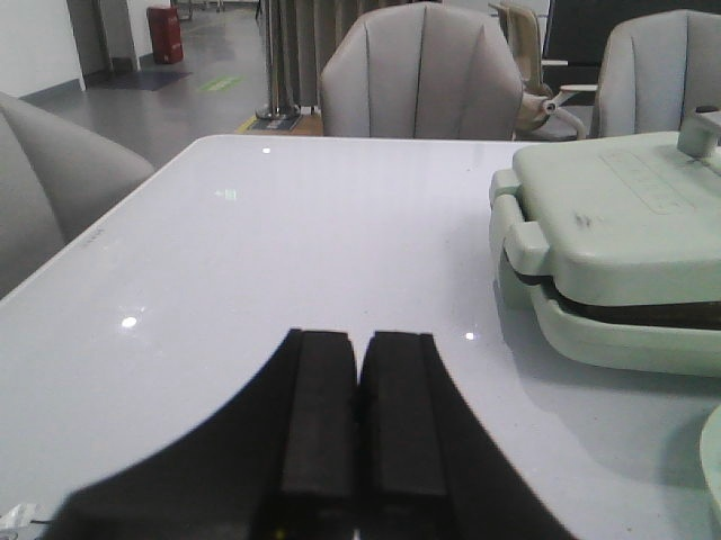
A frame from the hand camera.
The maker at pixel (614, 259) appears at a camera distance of 13.0 inches.
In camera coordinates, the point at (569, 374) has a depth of 15.3 inches.
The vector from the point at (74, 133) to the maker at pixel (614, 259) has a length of 26.1 inches.
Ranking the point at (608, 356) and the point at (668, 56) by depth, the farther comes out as the point at (668, 56).
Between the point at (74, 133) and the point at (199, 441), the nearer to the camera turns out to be the point at (199, 441).
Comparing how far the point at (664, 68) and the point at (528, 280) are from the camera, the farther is the point at (664, 68).
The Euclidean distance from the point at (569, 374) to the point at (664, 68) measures 44.8 inches.
